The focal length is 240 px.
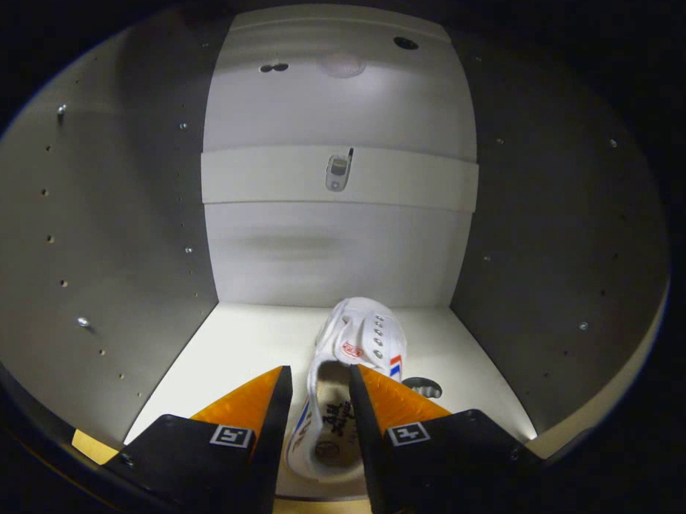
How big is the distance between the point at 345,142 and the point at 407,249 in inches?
7.36

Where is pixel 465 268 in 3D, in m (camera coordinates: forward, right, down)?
(0.336, 0.188, 0.017)

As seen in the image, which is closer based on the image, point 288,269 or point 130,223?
point 130,223

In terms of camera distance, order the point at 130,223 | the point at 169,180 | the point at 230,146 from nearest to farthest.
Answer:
the point at 130,223
the point at 169,180
the point at 230,146

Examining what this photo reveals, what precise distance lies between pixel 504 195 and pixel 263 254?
0.331 meters

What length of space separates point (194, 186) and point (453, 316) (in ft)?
1.402

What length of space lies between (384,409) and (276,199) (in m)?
0.288

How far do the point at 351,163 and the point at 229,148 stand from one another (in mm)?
165

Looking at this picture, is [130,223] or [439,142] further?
[439,142]

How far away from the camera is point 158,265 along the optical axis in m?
0.196

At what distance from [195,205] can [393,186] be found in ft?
0.857

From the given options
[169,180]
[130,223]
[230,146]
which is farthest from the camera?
[230,146]

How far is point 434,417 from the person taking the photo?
0.071 m

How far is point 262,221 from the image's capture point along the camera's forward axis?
307 mm

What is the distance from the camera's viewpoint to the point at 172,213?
21.9 centimetres

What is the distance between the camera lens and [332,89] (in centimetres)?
25.2

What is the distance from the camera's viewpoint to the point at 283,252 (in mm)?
325

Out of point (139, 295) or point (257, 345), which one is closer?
point (139, 295)

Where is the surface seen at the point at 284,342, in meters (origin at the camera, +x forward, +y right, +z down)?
(0.254, -0.065, 0.112)

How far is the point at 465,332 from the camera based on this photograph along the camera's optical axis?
29.6 centimetres

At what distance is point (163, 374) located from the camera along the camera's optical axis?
0.172m

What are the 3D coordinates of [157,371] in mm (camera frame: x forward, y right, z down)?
(163, -183, 131)

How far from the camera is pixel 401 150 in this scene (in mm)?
288
